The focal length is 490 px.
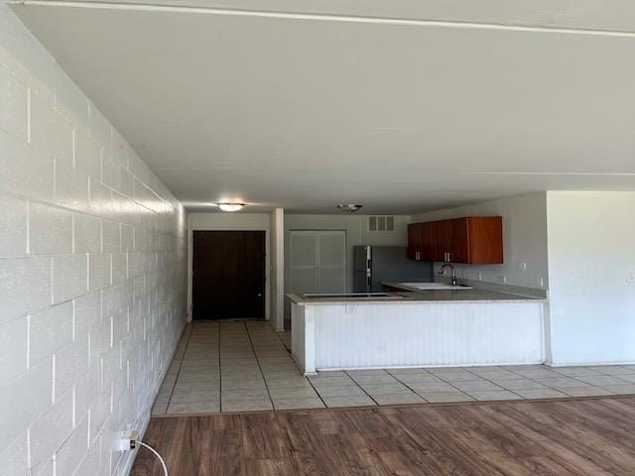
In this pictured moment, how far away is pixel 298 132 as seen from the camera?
9.39 feet

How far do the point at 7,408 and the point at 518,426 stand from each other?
3615mm

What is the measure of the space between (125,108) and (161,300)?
294 centimetres

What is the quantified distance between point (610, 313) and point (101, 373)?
18.4 feet

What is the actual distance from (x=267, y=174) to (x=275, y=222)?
411cm

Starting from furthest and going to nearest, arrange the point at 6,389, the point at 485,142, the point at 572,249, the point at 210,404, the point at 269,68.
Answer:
the point at 572,249 > the point at 210,404 > the point at 485,142 > the point at 269,68 > the point at 6,389

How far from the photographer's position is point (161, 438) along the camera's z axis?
3566mm

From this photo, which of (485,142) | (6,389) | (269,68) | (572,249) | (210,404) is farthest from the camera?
(572,249)

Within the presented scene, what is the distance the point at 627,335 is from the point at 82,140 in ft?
20.2

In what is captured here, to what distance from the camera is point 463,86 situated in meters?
2.08

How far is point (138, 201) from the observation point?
347cm

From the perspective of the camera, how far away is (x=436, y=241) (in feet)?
25.3

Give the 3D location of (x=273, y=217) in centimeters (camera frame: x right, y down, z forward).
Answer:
(-79, -36, 877)

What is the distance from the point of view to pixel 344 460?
3238mm

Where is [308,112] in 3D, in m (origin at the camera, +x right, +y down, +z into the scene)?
(-0.05, -0.63, 2.46)

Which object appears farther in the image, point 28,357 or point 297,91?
point 297,91

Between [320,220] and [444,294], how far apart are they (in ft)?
12.2

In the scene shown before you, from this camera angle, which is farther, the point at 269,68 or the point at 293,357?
the point at 293,357

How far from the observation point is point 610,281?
18.9 ft

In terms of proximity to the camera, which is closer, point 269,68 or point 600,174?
point 269,68

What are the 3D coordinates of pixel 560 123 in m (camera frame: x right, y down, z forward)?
(1.32, -0.63, 2.69)

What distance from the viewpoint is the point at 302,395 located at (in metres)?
4.65

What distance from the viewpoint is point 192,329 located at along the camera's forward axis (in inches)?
330
